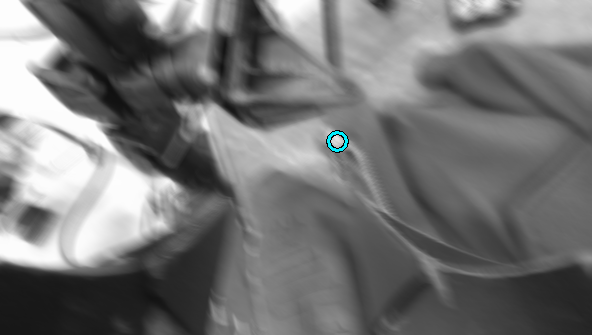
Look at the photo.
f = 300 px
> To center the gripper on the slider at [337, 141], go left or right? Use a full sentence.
To reach the slider at [337, 141], the hand has to go right.
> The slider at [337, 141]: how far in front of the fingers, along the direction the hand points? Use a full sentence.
Only counting the approach direction, the slider at [337, 141] is forward of the fingertip plane by 6.3 cm.
